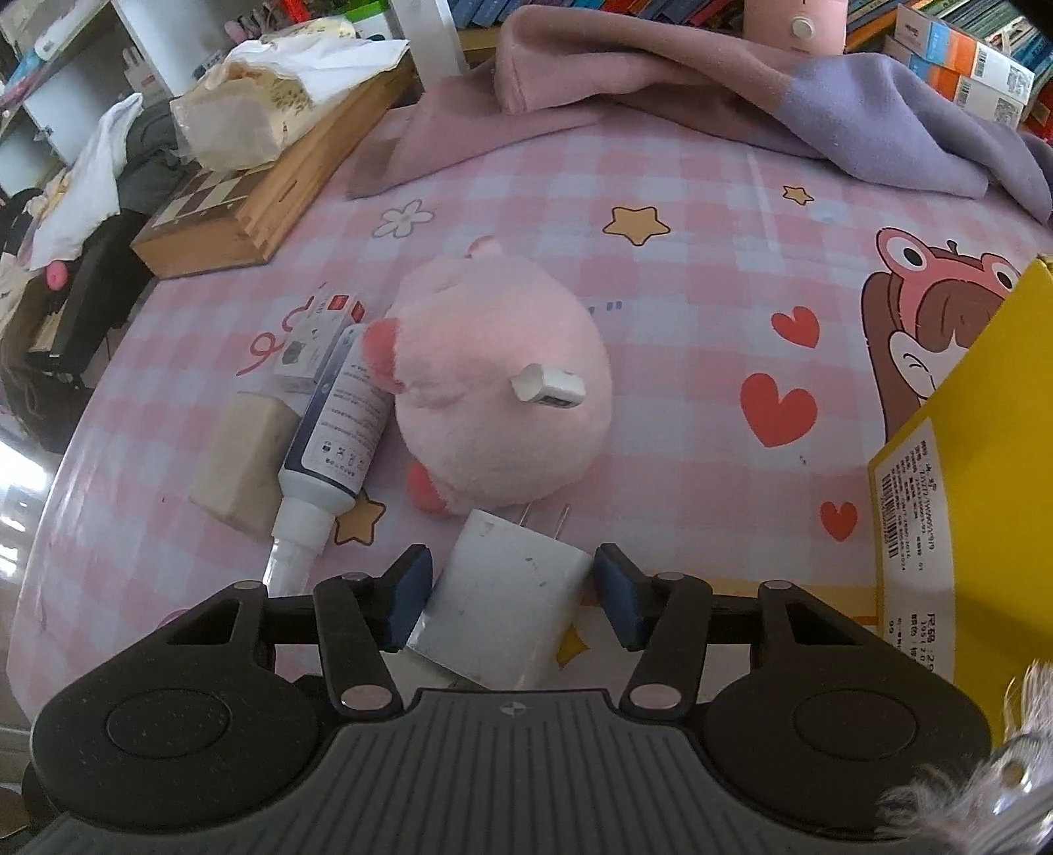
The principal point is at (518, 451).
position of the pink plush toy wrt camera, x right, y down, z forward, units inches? -0.1, -0.5, 5.0
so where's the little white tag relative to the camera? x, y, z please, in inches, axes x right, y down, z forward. 0.4, -0.4, 4.3
